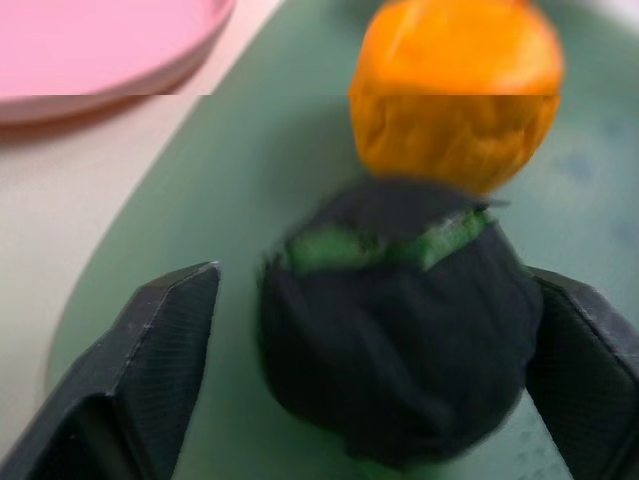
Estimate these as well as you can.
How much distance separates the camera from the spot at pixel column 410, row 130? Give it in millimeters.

~114 mm

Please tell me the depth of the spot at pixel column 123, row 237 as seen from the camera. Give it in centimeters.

~13.4 cm

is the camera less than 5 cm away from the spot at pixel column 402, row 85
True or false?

false

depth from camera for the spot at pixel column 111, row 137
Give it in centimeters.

~16.3 cm

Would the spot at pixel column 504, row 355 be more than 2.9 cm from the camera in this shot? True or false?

true

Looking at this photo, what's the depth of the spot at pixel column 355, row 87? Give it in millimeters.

~120 mm

